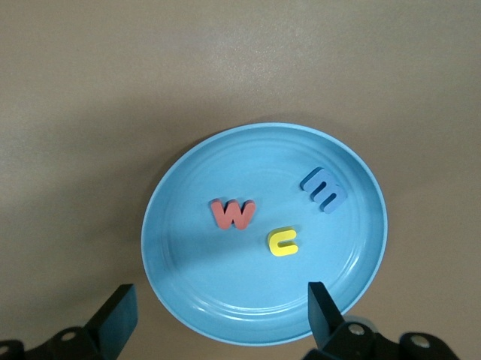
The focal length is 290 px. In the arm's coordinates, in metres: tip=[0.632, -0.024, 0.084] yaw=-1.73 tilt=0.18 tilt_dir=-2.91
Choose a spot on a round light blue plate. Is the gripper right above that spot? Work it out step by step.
Round light blue plate: pixel (187, 300)
Where the gripper would land: (221, 228)
Gap right in the image ~ -0.031 m
Gap up in the image ~ -0.064 m
Image right, in the arm's axes = (cos(yaw), sin(yaw)) = (cos(-1.73), sin(-1.73)) = (-0.159, -0.987)
Image up, in the arm's axes = (-sin(yaw), cos(yaw)) = (0.987, -0.159)
Move = gap right * image right + gap up * image up = -0.031 * (-0.159, -0.987) + (-0.064) * (0.987, -0.159) = (-0.058, 0.041) m
New position = tip + move = (0.632, -0.024) + (-0.058, 0.041) = (0.574, 0.017) m
Distance to move = sqrt((-0.058)**2 + 0.041**2) = 0.071 m
Lined up (within 0.02 m)? 0.071 >= 0.02, so no
